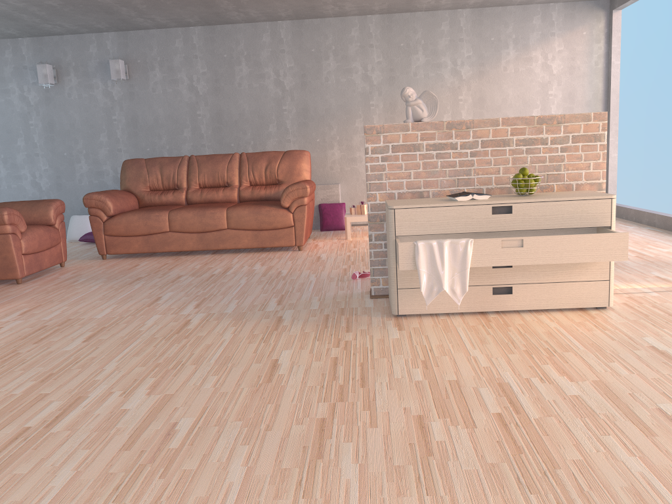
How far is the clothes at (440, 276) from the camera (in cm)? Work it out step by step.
Edges: (458, 238), (458, 306)
Actual size: about 34.1 cm
Size in pixels = 306 - 238 = 68 px
Focal length: about 580 px
Depth = focal length * actual size / size in pixels = 580 * 34.1 / 68 = 290.9 cm
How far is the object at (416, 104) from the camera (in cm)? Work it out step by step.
Edges: (402, 99), (437, 99)
Actual size: about 21.3 cm
Size in pixels = 437 - 402 = 35 px
Depth = focal length * actual size / size in pixels = 580 * 21.3 / 35 = 353.0 cm
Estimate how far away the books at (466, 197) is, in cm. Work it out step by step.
Edges: (448, 197), (489, 194)
Actual size: about 22.5 cm
Size in pixels = sqrt((489 - 448)^2 + (197 - 194)^2) = 41 px
Depth = focal length * actual size / size in pixels = 580 * 22.5 / 41 = 318.3 cm
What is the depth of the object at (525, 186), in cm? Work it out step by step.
Edges: (510, 180), (541, 179)
Actual size: about 17.6 cm
Size in pixels = sqrt((541 - 510)^2 + (180 - 179)^2) = 31 px
Depth = focal length * actual size / size in pixels = 580 * 17.6 / 31 = 329.3 cm
